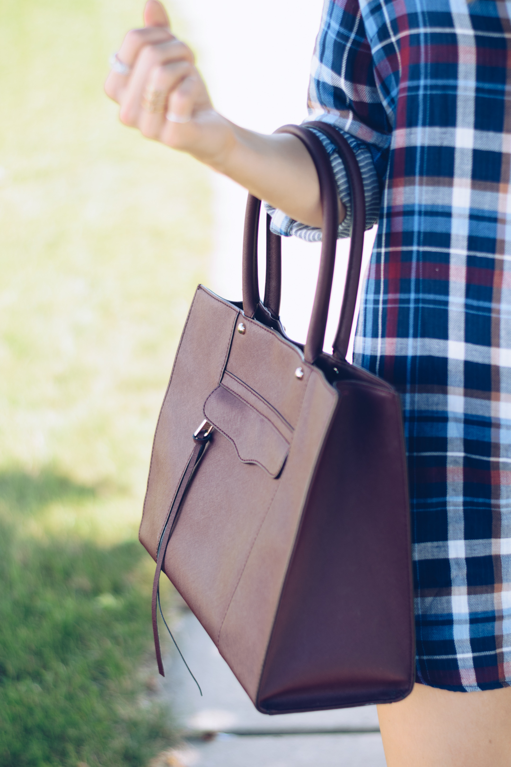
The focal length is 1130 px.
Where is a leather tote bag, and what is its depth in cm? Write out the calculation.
Location: (286, 486)
Edge pixels: (286, 127), (305, 707)
Size in pixels = √((305 - 286)² + (707 - 127)²) = 580 px
Real size ≈ 44.4 cm
Distance from the camera = focal length × real size / size in pixels = 1130 × 44.4 / 580 = 86.5 cm
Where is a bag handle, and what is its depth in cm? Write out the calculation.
Location: (325, 243)
Edge pixels: (309, 361), (325, 123)
Size in pixels = √((325 - 309)² + (361 - 123)²) = 239 px
Real size ≈ 18.6 cm
Distance from the camera = focal length × real size / size in pixels = 1130 × 18.6 / 239 = 87.9 cm
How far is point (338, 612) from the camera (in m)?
0.84
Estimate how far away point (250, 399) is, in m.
0.93
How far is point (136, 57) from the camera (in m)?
0.78
